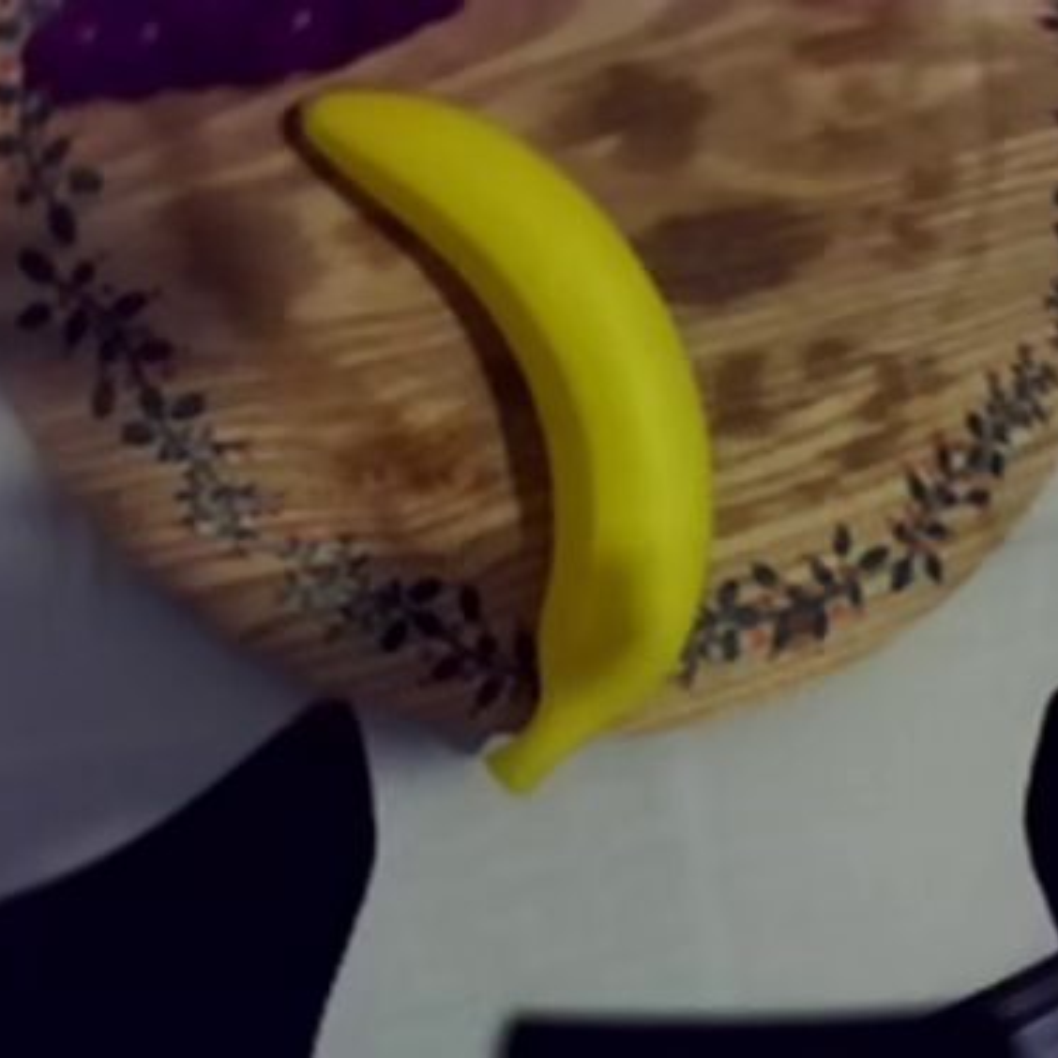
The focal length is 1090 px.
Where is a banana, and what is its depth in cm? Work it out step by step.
Position in the image: (589, 423)
Endpoints: (453, 104), (633, 711)
Span in the image = √((633 − 453)² + (711 − 104)²) = 633 px
True span ≈ 14.2 cm
Depth = focal length × true span ÷ span in the image = 1090 × 14.2 ÷ 633 = 24.5 cm
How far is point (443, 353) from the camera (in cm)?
25.0
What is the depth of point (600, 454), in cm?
22.9
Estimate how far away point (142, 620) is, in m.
0.227
